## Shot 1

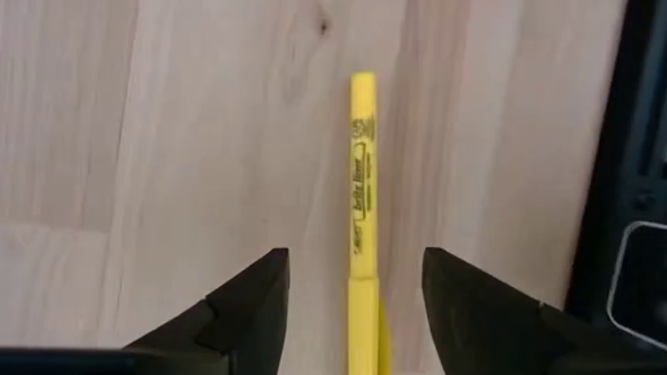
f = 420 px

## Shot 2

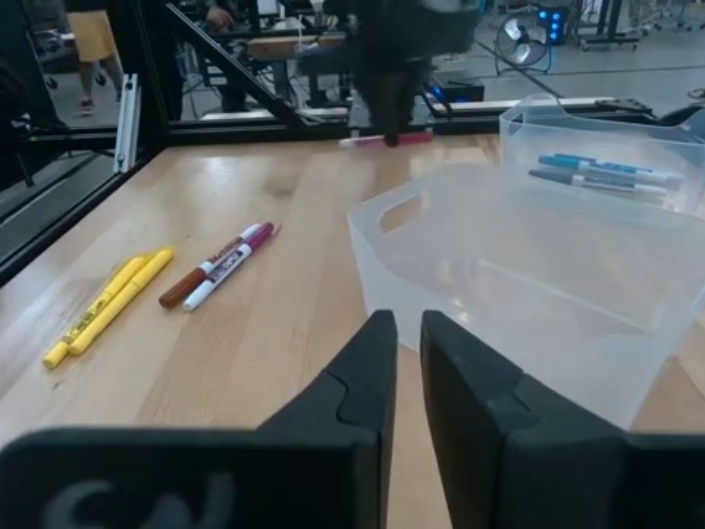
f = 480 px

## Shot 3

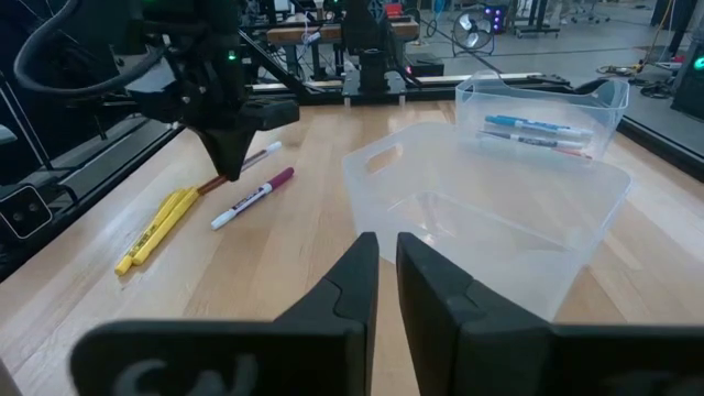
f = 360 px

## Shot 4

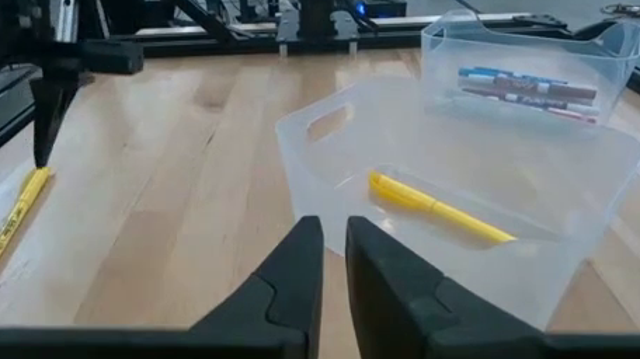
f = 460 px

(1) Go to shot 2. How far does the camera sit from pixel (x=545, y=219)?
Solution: 344 mm
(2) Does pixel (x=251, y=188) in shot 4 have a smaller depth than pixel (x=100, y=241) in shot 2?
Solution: yes
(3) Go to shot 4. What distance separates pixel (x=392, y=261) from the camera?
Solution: 82 mm
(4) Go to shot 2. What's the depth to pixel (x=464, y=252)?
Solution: 385 mm
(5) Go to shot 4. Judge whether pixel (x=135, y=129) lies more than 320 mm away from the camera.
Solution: yes
